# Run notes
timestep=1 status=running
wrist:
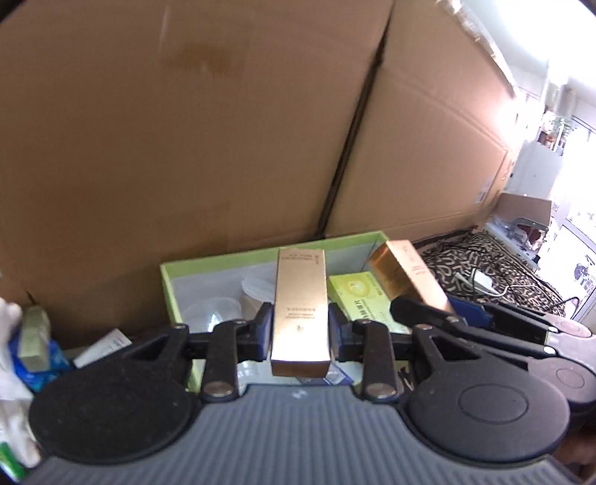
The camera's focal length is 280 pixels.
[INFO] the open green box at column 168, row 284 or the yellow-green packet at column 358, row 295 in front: open green box
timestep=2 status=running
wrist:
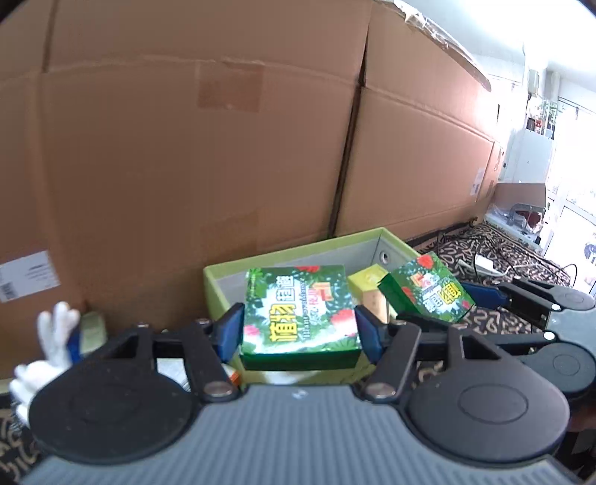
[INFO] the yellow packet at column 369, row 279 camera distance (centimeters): 39.7
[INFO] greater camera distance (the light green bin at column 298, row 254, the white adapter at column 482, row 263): white adapter
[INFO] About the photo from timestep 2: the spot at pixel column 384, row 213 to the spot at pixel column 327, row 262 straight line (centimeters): 15.5
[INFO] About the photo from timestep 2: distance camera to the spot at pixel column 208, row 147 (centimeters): 23.9
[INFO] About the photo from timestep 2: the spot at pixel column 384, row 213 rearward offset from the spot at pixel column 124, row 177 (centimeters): 26.9
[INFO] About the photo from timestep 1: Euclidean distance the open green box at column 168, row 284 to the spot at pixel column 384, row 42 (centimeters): 31.9
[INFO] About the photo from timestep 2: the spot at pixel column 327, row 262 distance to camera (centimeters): 39.1
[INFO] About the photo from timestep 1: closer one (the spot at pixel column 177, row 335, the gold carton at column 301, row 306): spot at pixel column 177, row 335
